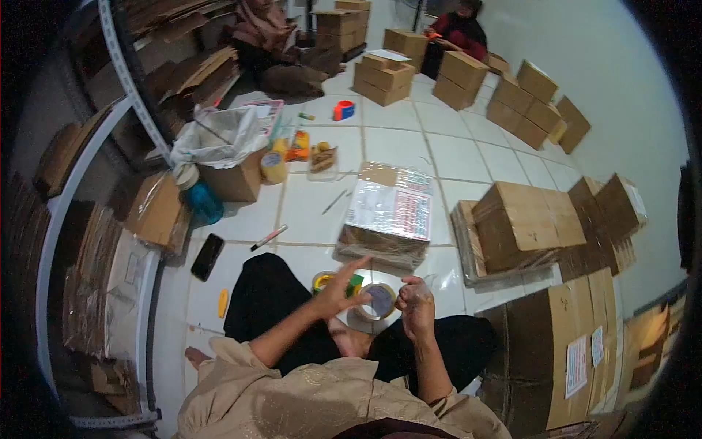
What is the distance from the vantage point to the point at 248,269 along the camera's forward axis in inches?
20.84

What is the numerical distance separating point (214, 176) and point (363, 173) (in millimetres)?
473

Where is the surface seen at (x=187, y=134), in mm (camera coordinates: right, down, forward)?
(-553, -282, 566)

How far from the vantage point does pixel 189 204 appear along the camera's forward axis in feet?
1.94

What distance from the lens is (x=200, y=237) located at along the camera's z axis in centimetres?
67.5

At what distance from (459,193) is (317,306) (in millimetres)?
745

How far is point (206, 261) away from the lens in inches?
25.00

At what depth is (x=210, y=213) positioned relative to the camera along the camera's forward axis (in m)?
0.68

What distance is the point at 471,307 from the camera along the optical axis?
0.63 meters

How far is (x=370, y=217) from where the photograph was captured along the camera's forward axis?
561mm

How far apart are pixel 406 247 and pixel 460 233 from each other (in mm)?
280

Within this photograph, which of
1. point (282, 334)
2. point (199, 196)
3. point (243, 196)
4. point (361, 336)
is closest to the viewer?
point (282, 334)

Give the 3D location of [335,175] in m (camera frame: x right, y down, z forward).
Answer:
(-0.062, -0.162, 0.847)

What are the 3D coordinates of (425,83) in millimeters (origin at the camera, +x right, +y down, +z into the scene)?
(480, -878, 1223)

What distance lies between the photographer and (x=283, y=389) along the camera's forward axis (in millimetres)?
208

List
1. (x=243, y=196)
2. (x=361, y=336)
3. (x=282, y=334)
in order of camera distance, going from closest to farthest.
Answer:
(x=282, y=334)
(x=361, y=336)
(x=243, y=196)

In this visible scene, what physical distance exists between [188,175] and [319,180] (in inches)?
18.85

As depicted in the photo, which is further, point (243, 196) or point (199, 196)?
point (243, 196)

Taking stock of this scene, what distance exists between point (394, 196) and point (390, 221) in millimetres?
75

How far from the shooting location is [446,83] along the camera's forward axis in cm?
109.7

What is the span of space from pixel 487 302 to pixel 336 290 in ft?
1.87

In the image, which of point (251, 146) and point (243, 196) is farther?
point (243, 196)
